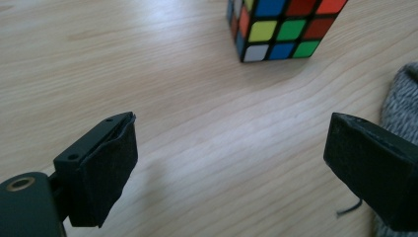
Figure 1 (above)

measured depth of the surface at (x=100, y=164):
7 cm.
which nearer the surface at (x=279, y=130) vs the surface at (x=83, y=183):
The surface at (x=83, y=183).
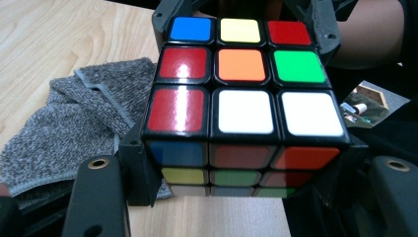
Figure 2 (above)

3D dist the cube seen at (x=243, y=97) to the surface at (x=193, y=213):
14 cm.
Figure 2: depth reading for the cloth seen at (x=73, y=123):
18 cm.
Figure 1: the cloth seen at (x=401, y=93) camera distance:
14 cm.
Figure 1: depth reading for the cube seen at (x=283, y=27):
13 cm.
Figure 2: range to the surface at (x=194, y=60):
8 cm.
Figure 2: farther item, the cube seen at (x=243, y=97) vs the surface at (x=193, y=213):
The surface at (x=193, y=213).
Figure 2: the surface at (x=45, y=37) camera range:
30 cm.
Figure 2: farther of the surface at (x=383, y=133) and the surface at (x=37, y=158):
The surface at (x=383, y=133).
